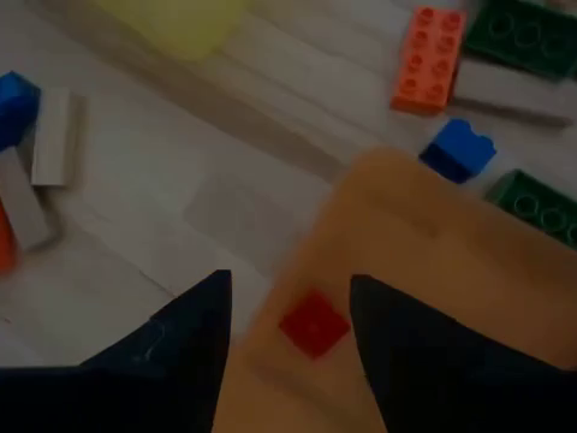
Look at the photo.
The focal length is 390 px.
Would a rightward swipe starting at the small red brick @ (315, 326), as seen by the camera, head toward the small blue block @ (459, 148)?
Yes.
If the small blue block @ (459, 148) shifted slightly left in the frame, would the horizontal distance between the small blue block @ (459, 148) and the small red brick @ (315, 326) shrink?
Yes.
